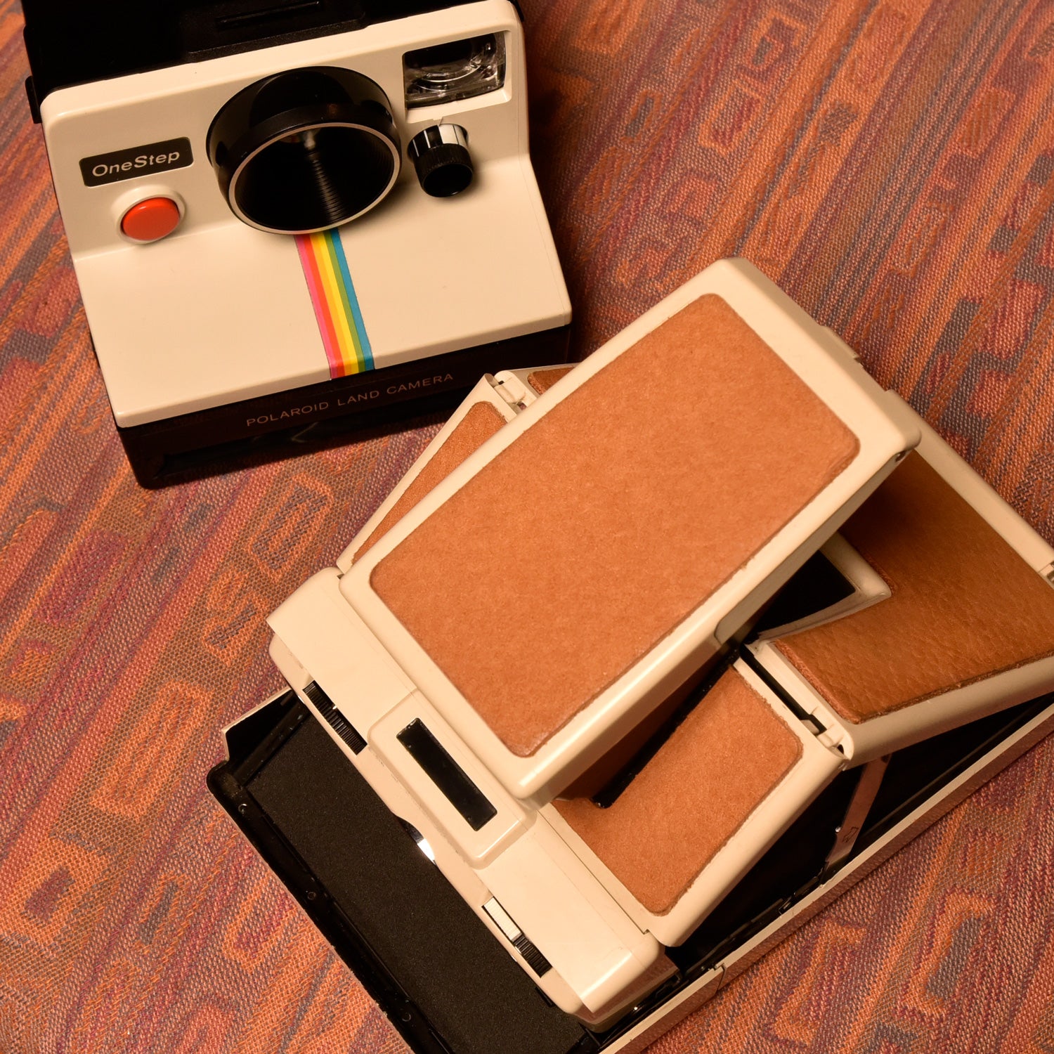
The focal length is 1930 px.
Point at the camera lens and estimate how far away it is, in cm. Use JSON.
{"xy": [305, 149], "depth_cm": 46.3}
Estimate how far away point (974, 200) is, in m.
0.559
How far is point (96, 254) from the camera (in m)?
0.467
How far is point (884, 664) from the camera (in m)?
0.389
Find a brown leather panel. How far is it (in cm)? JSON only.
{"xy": [613, 518], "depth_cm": 36.0}
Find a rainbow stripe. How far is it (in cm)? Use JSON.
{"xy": [335, 303], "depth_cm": 47.2}
